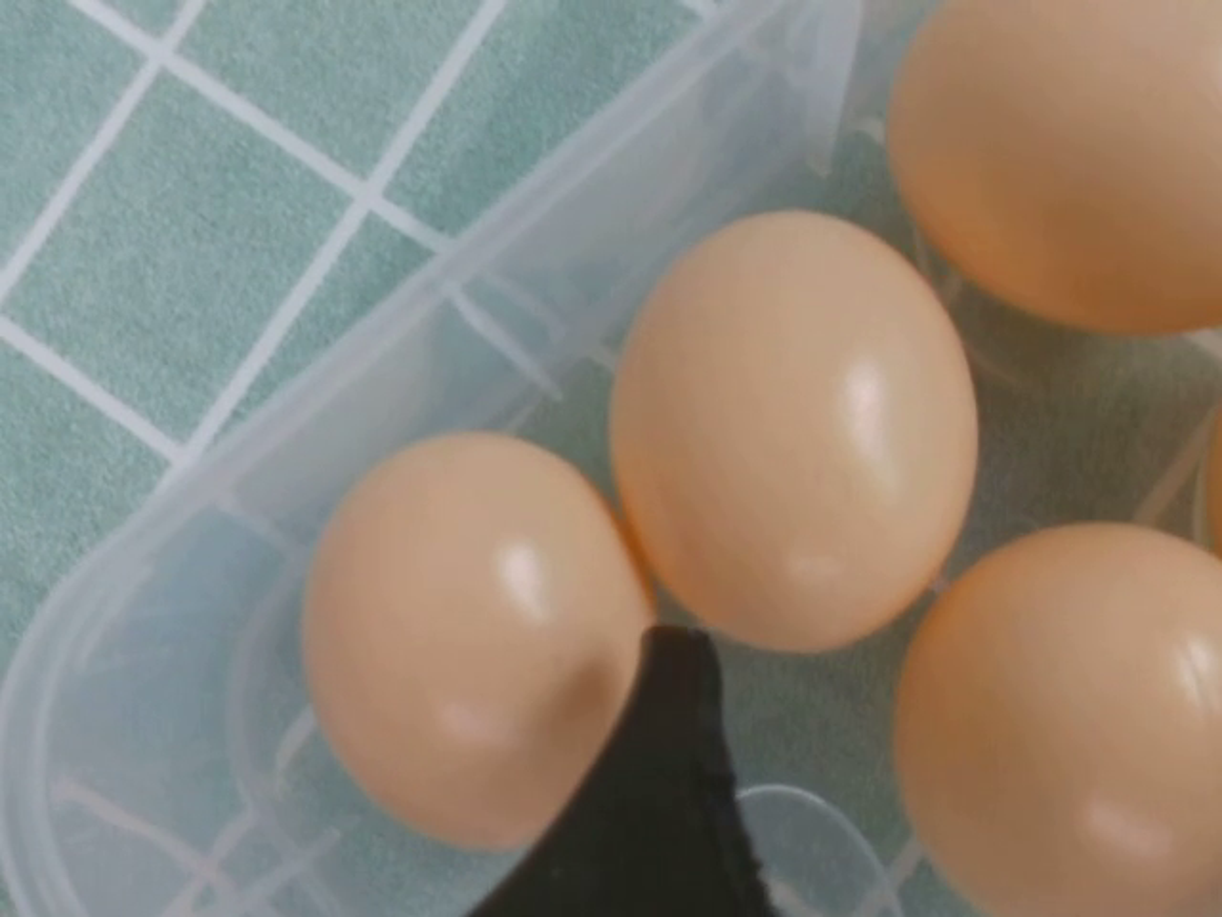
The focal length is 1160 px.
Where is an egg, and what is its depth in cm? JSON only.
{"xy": [795, 402], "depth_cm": 12.8}
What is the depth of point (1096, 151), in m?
0.13
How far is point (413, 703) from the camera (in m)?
0.14
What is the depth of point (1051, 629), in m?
0.13
